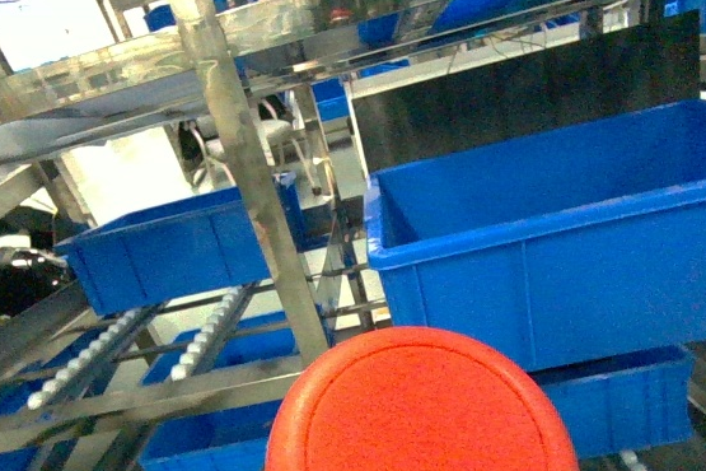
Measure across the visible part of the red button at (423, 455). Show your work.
Actual span ≈ 3.9 cm
Endpoints: (266, 455), (575, 455)
Span in the image = 575 - 266 = 309 px
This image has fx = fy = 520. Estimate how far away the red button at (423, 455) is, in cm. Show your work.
Distance from the camera = focal length · actual span / span in the image = 520 · 3.9 / 309 = 6.6 cm
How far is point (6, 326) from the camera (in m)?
1.009
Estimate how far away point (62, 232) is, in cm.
125.1
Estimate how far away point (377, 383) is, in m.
0.067
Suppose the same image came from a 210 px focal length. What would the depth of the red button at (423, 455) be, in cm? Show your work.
Distance from the camera = focal length · actual span / span in the image = 210 · 3.9 / 309 = 2.7 cm
